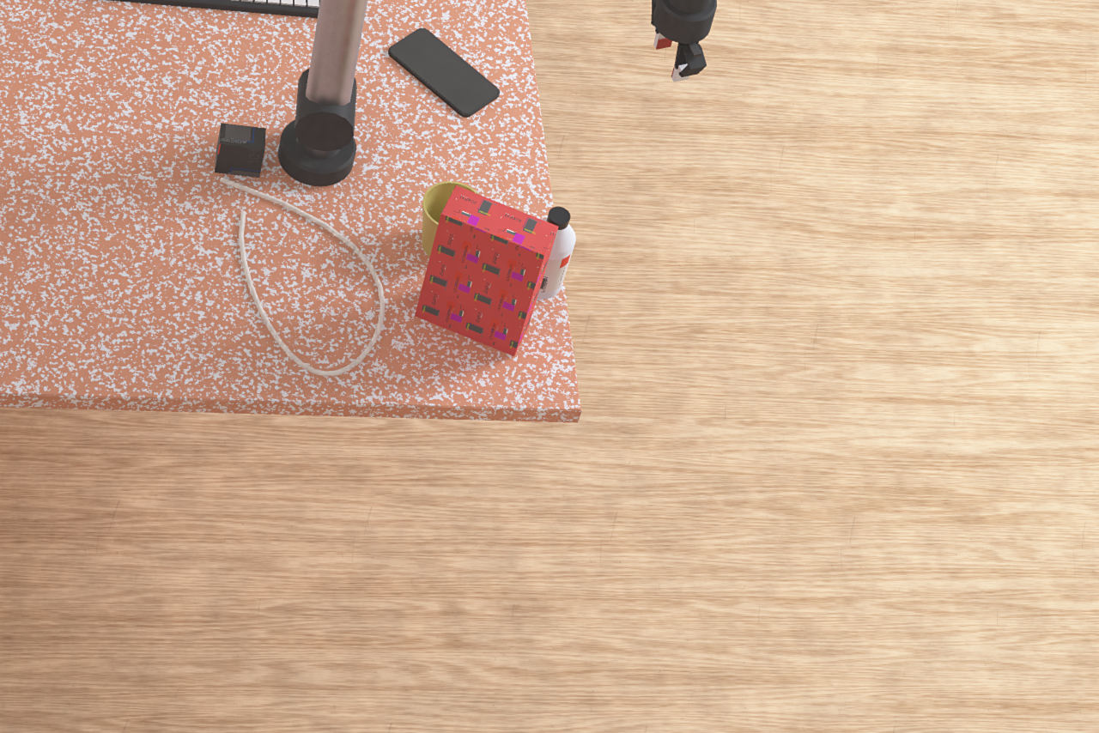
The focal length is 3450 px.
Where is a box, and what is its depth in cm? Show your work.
Pixel: (239, 150)
Opposite edges: (237, 174), (243, 125)
Size in pixels = sqrt((243 - 237)^2 + (174 - 125)^2) = 49 px
Actual size ≈ 6.8 cm
Distance from the camera = focal length * actual size / size in pixels = 3450 * 6.8 / 49 = 478.8 cm
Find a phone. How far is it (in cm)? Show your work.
Pixel: (444, 72)
Opposite edges: (403, 39), (484, 106)
Size in pixels = sqrt((484 - 403)^2 + (106 - 39)^2) = 105 px
Actual size ≈ 15.8 cm
Distance from the camera = focal length * actual size / size in pixels = 3450 * 15.8 / 105 = 519.1 cm
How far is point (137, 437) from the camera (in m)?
5.167
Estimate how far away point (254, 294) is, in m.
4.591
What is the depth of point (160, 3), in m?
4.877
